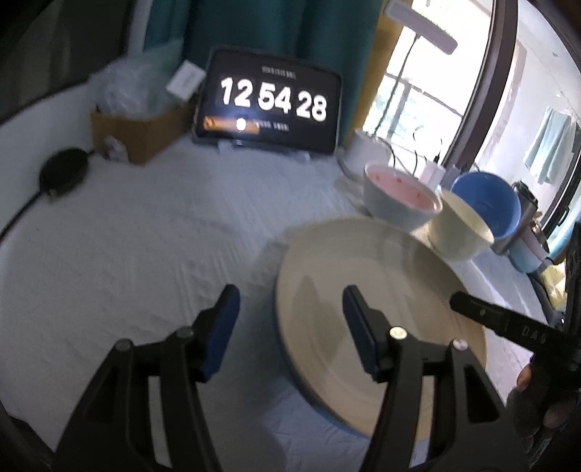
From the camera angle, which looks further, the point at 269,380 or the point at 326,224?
the point at 326,224

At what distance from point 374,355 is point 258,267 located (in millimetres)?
127

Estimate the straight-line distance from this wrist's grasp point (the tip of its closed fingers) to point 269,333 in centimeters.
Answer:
3.8

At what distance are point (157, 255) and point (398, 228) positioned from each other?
0.740 ft

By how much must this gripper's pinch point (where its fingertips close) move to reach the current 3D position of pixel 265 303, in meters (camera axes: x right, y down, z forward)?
(-0.017, 0.017, 0.029)

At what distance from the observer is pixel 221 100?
0.295m

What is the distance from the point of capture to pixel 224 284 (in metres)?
0.161

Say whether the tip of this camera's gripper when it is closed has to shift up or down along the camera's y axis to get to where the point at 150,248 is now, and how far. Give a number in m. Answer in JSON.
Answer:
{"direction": "up", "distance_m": 0.023}

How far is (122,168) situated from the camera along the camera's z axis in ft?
0.755

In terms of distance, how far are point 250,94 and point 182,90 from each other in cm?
11.9

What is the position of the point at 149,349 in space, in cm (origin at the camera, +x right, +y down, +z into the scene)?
(-5.5, 4.5, 6.6)

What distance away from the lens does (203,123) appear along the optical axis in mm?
297

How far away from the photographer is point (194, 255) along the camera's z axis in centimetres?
17.1

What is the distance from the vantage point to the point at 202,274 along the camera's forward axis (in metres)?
0.161

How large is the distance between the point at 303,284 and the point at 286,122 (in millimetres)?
288

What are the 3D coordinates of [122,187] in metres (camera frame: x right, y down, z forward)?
(-0.198, -0.056, 0.205)

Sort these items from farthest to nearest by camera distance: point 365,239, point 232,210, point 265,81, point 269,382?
1. point 265,81
2. point 232,210
3. point 365,239
4. point 269,382

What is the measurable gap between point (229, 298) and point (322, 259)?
0.094 m

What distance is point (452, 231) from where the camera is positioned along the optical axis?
0.779 ft

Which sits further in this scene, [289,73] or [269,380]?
[289,73]

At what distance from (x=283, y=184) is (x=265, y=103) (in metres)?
0.155

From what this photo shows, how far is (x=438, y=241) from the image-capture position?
26.8 centimetres

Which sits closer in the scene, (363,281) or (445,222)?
(363,281)

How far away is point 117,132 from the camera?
0.206 meters

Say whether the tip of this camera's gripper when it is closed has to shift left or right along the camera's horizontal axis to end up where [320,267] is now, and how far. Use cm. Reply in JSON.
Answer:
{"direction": "right", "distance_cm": 2.5}

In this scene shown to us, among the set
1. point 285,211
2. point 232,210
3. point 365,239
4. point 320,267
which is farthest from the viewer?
point 285,211

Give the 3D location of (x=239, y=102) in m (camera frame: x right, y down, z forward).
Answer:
(-0.079, -0.210, 0.306)
